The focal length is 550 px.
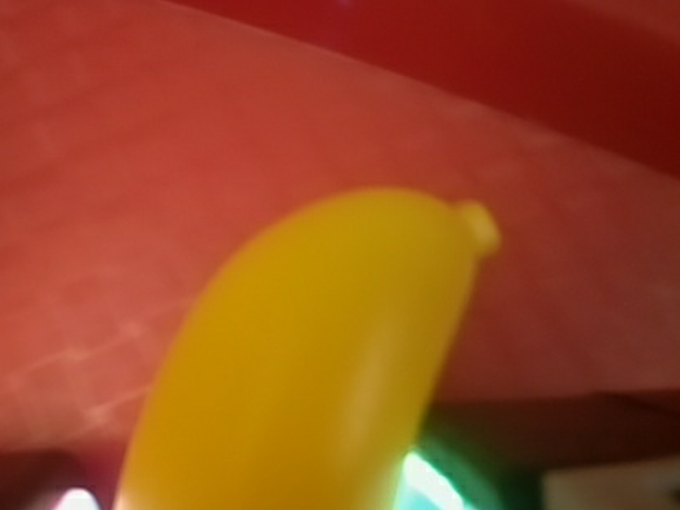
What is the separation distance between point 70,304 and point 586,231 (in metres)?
0.074

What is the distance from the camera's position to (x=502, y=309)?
79 millimetres

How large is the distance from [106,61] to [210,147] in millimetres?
21

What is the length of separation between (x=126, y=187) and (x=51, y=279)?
0.017 m

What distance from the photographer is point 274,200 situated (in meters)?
0.077

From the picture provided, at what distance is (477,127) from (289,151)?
1.09 inches

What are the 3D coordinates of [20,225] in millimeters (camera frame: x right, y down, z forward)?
(-44, -5, 71)

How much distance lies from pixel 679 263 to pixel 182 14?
3.22 inches

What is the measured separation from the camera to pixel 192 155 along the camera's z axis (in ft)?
0.251

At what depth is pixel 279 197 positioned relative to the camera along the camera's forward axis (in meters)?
0.077

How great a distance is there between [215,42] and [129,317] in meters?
0.043

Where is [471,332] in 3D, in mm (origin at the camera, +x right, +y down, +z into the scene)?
(18, 11, 78)

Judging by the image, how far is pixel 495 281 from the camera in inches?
3.14

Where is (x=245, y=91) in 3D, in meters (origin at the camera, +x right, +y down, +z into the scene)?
(-0.014, -0.024, 0.080)

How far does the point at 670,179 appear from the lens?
3.43 inches

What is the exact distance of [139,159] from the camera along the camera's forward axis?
0.075m

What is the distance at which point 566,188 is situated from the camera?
84 mm

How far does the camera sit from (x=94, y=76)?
7.6 centimetres
